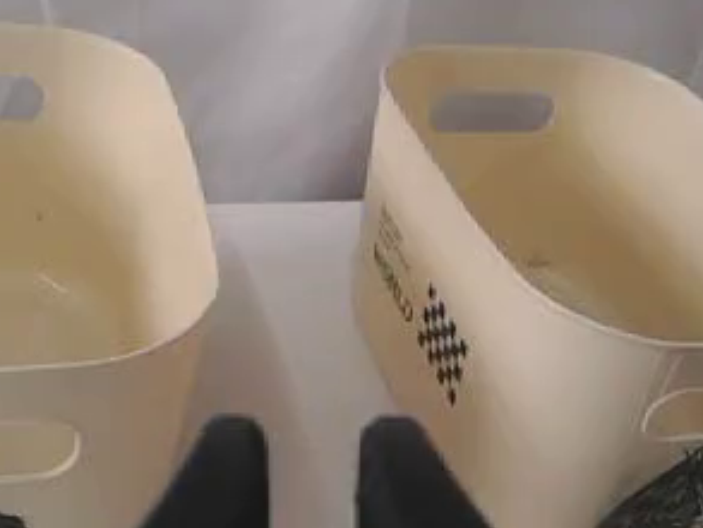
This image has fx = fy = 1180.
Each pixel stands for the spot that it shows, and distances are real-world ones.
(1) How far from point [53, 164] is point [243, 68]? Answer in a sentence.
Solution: The 3D distance between point [243, 68] and point [53, 164] comes to 18.4 cm.
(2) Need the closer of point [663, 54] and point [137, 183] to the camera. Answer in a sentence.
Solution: Depth-wise, of point [663, 54] and point [137, 183], the nearer is point [137, 183].
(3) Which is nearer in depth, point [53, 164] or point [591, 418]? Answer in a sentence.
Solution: Measured from the camera, the closer of point [53, 164] and point [591, 418] is point [591, 418].
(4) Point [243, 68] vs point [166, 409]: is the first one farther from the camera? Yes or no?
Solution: yes
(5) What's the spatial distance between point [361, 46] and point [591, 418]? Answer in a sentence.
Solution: The vector from point [361, 46] to point [591, 418] has a length of 36.5 cm.
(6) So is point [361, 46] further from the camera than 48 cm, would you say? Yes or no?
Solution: yes
